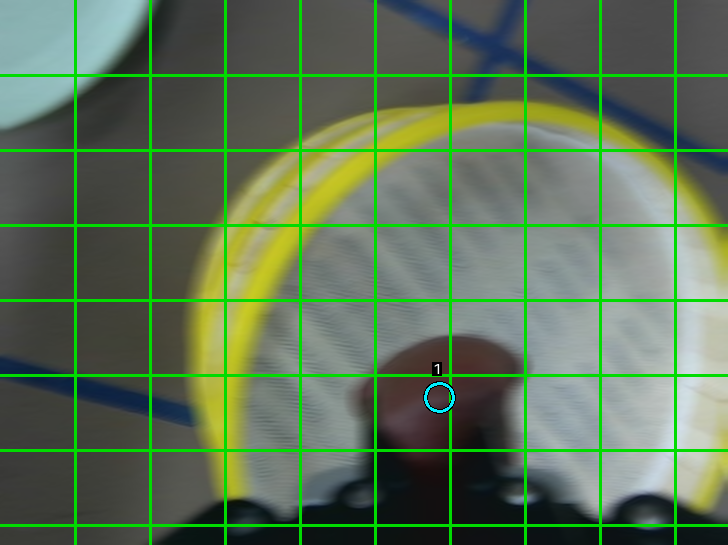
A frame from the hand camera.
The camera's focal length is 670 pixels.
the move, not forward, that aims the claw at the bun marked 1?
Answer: Right: 0.2cm / up: 1.9cm
